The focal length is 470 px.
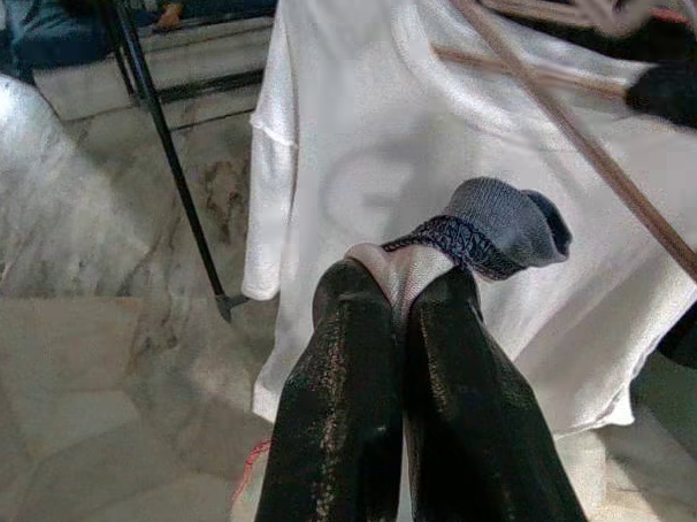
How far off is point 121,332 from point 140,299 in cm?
7.6

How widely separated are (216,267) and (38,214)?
43.5 centimetres

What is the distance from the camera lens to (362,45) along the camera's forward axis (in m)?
0.35

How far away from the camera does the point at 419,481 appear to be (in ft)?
0.22

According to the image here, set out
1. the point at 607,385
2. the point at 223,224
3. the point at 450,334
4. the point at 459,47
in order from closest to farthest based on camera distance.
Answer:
the point at 450,334 → the point at 459,47 → the point at 607,385 → the point at 223,224

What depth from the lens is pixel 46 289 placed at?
0.94m

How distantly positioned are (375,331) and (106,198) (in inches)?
46.60

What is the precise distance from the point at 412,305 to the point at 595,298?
42.6 cm

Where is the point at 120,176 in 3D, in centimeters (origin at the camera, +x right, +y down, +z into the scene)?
(-55.4, -20.5, 114.3)

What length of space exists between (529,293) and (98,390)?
76.2cm

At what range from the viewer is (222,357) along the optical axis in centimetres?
87.8

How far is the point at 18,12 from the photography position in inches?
46.16

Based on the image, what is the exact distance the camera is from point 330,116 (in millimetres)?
402

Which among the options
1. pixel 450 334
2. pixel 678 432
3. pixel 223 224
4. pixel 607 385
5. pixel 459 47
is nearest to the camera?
pixel 450 334

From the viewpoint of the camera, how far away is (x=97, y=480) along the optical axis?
30.59 inches

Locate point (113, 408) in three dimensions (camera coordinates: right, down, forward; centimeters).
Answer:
(-41.3, 26.0, 82.6)

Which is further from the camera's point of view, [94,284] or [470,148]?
[94,284]

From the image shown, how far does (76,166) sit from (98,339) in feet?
1.66

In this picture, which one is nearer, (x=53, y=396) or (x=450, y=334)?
(x=450, y=334)

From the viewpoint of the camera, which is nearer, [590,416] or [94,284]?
[590,416]

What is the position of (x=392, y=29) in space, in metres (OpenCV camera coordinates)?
(0.032, -0.166, 0.333)

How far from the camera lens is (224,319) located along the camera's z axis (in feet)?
3.03

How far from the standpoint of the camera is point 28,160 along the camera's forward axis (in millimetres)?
1157
